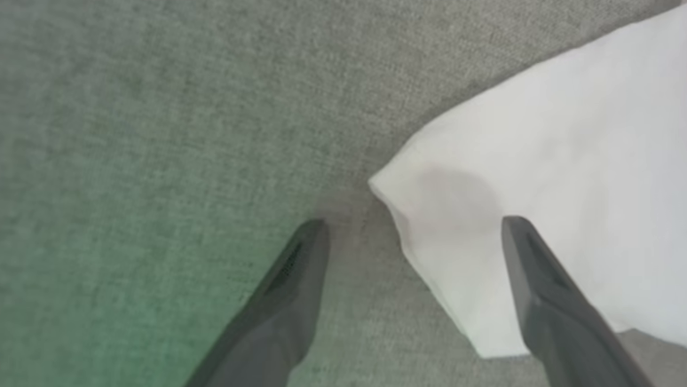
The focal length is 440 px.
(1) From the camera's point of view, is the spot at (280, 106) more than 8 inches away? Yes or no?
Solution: No
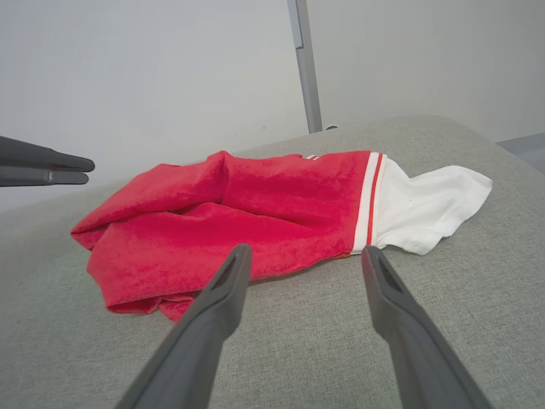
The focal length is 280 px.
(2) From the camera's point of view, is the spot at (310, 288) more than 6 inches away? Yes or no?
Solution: Yes
